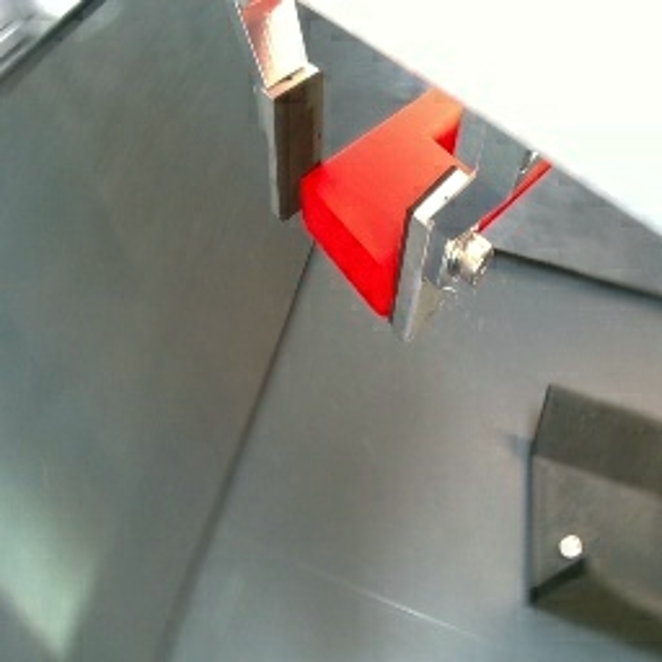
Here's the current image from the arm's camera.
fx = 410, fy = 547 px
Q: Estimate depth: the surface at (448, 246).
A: Approx. 11.1 cm.
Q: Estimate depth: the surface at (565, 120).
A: Approx. 6.2 cm.
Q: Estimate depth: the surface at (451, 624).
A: Approx. 25.0 cm.
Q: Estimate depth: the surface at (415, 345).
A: Approx. 34.2 cm.
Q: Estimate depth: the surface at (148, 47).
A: Approx. 28.4 cm.
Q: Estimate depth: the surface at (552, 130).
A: Approx. 6.4 cm.
